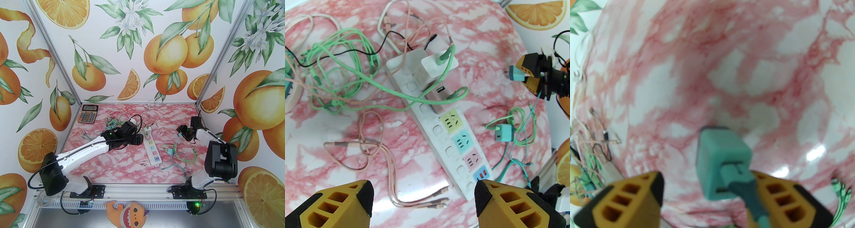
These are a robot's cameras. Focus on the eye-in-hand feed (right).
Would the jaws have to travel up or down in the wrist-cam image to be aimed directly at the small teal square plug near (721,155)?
Up

